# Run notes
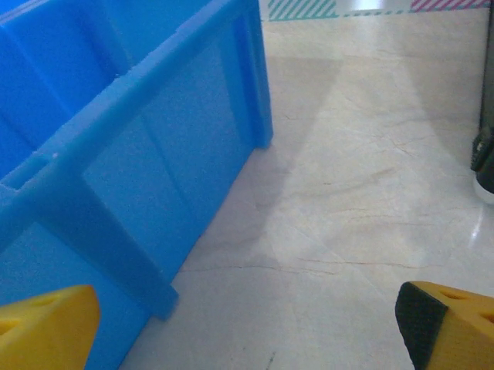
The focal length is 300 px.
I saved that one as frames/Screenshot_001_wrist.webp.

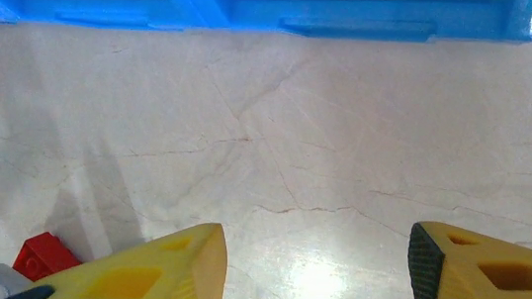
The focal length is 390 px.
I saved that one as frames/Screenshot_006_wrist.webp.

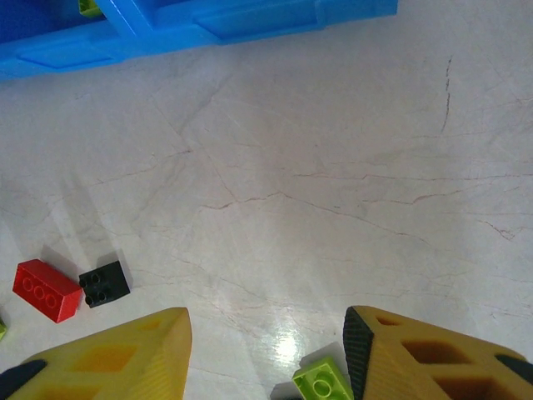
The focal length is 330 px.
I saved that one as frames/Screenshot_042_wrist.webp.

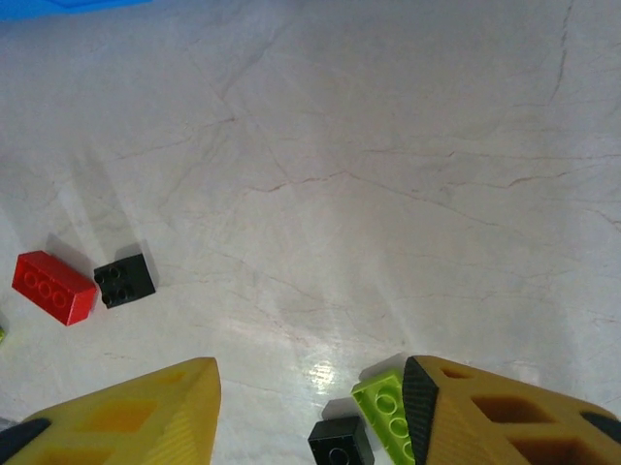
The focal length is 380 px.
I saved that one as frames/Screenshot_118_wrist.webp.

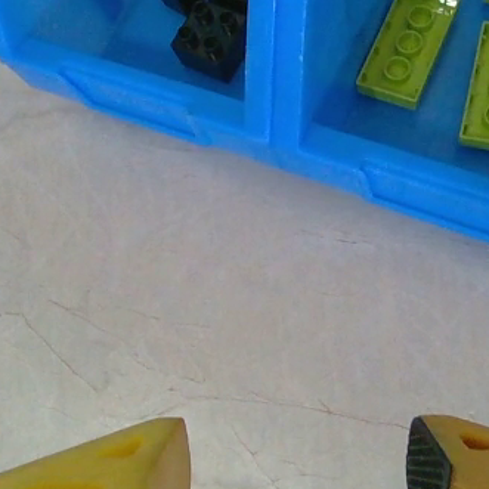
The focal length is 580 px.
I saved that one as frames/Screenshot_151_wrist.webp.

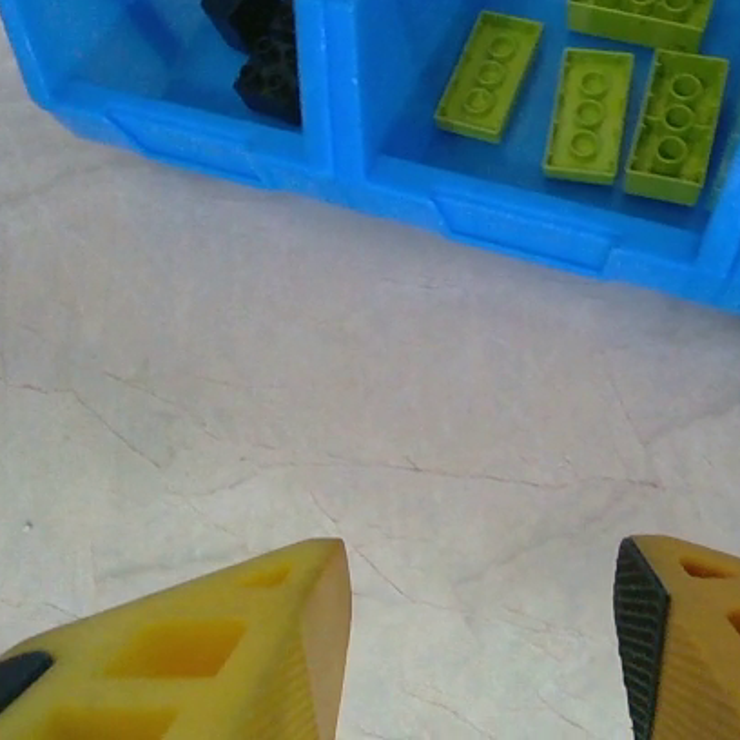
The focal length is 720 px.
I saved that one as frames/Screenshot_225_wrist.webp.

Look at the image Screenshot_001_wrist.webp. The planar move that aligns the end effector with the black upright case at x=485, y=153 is 12 cm right and 2 cm up.
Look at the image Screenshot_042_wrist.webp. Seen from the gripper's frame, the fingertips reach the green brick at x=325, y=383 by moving 4 cm right, 15 cm down and 8 cm forward.
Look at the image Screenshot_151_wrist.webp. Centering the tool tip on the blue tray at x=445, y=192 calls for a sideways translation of 6 cm right.
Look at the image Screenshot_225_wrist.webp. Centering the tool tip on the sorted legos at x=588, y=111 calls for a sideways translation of 5 cm right.
